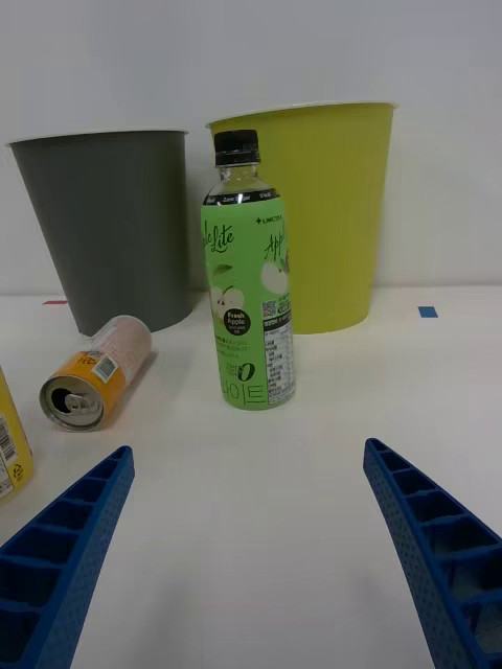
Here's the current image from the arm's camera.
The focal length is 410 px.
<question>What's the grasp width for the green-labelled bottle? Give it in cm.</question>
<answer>6.1</answer>
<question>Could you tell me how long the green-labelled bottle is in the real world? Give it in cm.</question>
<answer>20.7</answer>
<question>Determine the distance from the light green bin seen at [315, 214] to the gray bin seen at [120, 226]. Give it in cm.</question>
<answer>21.0</answer>
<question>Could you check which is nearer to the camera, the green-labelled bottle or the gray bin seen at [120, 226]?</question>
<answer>green-labelled bottle</answer>
